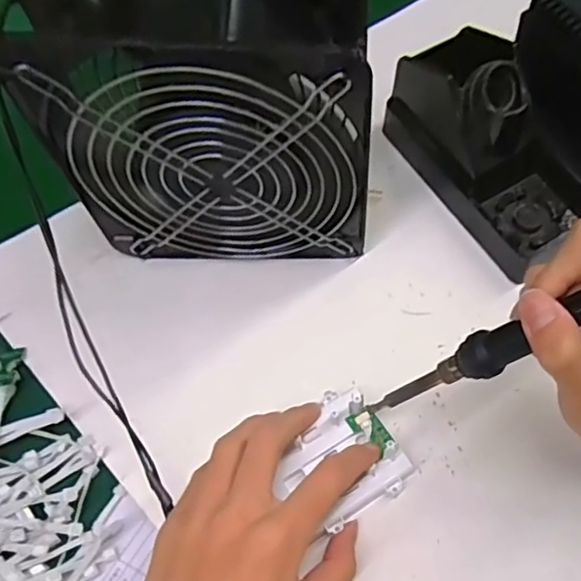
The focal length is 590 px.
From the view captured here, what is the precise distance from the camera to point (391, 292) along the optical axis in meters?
0.378

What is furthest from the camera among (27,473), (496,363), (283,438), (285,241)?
(285,241)

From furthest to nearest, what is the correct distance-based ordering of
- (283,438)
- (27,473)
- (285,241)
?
(285,241), (27,473), (283,438)

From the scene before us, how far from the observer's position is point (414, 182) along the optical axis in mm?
419

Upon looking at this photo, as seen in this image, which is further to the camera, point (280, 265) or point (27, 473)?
point (280, 265)

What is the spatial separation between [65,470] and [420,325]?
21.6 centimetres

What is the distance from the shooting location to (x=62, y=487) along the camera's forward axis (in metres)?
0.325

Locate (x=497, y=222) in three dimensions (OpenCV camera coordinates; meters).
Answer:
(0.138, -0.043, 0.390)

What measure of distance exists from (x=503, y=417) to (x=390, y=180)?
0.598 feet

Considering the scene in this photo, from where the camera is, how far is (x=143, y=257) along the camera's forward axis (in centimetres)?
39.9

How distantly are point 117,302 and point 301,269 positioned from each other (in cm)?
11.2

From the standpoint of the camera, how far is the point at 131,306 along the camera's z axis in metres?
0.391

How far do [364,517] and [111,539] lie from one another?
0.133m

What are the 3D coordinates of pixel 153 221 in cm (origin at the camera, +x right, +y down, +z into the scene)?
(-7.1, -3.2, 36.4)

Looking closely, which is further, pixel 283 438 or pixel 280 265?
pixel 280 265

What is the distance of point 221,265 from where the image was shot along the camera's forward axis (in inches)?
15.93

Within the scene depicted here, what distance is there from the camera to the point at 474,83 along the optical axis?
14.14 inches

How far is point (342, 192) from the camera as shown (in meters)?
0.332

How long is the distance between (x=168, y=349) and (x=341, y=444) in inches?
4.90

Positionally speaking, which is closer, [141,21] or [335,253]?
[141,21]

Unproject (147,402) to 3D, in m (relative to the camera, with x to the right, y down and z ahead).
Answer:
(-0.080, 0.069, 0.358)

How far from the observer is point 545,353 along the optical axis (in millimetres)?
228

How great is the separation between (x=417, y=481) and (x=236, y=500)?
0.109m
